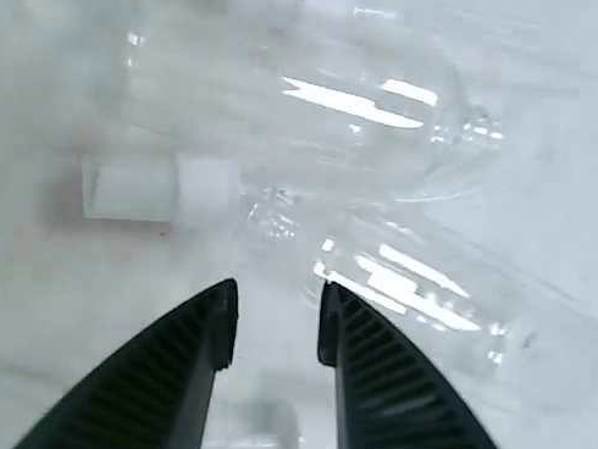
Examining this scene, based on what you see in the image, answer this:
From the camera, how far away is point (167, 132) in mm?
177

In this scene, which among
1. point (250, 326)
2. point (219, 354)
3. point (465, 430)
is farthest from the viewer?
point (250, 326)

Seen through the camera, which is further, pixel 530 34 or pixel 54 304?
pixel 530 34

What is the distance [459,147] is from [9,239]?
155 mm

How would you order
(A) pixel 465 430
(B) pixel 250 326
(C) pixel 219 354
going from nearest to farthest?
1. (A) pixel 465 430
2. (C) pixel 219 354
3. (B) pixel 250 326

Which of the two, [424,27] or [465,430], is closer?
[465,430]

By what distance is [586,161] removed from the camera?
0.221 m

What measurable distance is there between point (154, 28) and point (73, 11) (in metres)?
0.025

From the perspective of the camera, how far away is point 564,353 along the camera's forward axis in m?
0.209

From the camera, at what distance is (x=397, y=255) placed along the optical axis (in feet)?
0.643

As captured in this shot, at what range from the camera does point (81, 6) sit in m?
0.173

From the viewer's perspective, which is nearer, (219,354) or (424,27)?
(219,354)

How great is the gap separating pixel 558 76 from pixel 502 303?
0.093 metres

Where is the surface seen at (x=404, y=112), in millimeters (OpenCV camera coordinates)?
(38, -40, 200)

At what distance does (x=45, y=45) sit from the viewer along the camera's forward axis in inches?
6.62

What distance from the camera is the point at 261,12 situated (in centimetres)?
19.0

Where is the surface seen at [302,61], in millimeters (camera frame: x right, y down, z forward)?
(1, -56, 192)

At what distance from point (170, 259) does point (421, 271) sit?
0.088 metres

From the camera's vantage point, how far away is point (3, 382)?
151mm

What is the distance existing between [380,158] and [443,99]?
0.035 metres

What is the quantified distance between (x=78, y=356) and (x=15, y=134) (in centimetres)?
6.9

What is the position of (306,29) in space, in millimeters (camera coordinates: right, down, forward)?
(3, -68, 194)

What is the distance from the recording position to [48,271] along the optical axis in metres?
0.161
